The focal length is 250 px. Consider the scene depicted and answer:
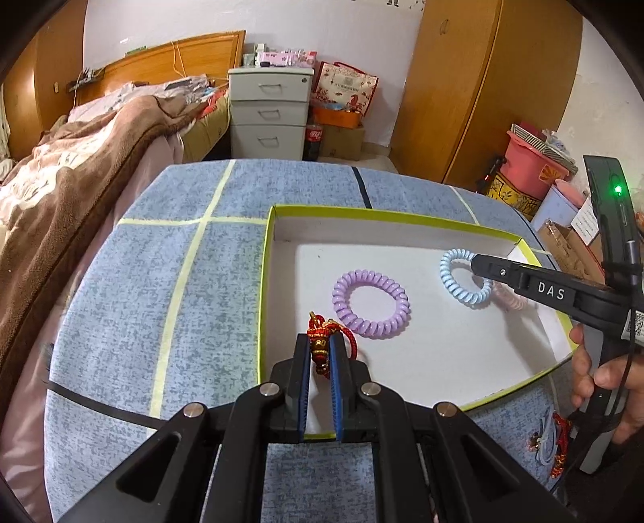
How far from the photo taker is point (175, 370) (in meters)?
0.120

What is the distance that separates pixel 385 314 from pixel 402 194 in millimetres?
172

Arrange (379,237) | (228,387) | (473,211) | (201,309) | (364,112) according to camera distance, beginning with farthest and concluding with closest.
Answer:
(364,112) > (473,211) > (379,237) > (201,309) > (228,387)

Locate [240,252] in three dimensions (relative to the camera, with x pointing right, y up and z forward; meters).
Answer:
(-0.060, 0.019, 0.185)

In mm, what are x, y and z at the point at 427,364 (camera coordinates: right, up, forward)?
(72, -57, 144)

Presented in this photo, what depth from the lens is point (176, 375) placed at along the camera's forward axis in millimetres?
118

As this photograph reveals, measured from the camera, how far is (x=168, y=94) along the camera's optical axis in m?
0.822

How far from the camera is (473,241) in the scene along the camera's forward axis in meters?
0.217

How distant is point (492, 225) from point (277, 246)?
0.289 meters

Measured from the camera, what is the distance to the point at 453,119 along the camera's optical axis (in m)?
0.784

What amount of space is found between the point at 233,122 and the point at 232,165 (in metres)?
1.014

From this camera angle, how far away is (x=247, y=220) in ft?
0.684

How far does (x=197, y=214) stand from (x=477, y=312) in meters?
0.264

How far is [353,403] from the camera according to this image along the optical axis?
0.226 ft

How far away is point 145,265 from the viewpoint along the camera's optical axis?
0.534 ft

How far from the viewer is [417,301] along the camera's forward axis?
17.6 cm

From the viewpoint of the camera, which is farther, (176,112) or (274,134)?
(274,134)

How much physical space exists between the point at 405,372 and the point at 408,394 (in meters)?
0.014

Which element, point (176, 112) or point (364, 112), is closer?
point (176, 112)

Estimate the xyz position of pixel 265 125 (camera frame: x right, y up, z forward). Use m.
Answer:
(-0.264, 0.751, 1.046)

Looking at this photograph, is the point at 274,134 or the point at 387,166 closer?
the point at 274,134

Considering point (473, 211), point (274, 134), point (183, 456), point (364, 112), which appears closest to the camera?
point (183, 456)

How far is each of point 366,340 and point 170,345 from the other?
12.3 centimetres
